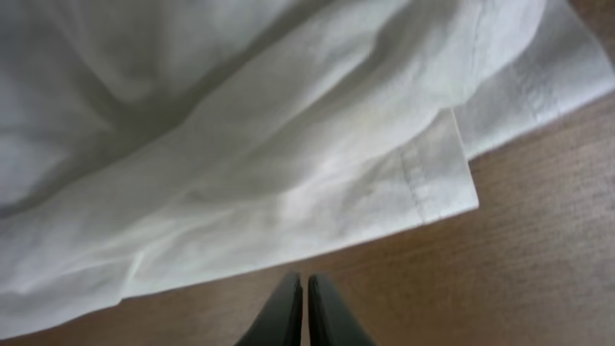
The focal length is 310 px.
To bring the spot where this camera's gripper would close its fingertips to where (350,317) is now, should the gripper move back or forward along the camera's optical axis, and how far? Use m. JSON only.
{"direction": "back", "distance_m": 0.031}

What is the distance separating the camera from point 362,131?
10.8cm

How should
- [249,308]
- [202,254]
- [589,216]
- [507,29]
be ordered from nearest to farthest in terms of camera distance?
[507,29]
[589,216]
[202,254]
[249,308]

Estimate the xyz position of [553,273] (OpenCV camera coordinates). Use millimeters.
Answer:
(103, 42, 128)

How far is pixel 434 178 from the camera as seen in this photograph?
0.11 m

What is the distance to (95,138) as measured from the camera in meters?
0.14

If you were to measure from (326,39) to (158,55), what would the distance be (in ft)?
0.22

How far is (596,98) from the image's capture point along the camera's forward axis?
102mm

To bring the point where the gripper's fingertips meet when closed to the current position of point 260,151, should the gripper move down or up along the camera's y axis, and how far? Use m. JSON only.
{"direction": "up", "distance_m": 0.043}

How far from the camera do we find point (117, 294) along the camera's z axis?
178 mm

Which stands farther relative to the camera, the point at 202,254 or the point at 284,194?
the point at 202,254

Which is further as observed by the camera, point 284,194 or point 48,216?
point 48,216

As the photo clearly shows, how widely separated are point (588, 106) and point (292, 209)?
0.358ft

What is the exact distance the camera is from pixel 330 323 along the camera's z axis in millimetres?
61

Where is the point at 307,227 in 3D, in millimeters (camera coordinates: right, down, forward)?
(1, 23, 130)

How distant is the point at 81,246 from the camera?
159 millimetres

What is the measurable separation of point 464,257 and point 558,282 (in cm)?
3.8

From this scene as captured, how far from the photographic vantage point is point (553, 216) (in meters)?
0.12

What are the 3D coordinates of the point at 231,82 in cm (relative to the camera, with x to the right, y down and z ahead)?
(-2.8, -3.4, 11.7)

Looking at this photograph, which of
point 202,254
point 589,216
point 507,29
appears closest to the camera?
point 507,29

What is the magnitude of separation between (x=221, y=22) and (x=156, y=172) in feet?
0.22

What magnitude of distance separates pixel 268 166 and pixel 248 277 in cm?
7.8

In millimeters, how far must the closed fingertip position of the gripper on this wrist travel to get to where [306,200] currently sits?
39

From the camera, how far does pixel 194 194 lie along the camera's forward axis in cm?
13.1

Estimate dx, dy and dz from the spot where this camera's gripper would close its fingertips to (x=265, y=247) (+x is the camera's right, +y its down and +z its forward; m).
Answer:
(-0.017, -0.001, 0.043)

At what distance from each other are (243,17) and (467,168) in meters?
0.10
